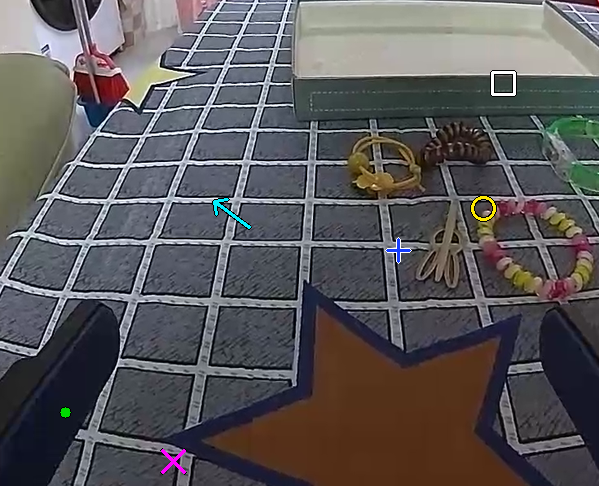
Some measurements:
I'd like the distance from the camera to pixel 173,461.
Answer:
Approximately 18 centimetres
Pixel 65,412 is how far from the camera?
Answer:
Approximately 8 centimetres
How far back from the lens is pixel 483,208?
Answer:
Approximately 28 centimetres
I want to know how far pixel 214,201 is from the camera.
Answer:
Approximately 30 centimetres
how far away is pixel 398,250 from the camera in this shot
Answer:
Approximately 26 centimetres
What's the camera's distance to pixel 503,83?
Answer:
Approximately 33 centimetres
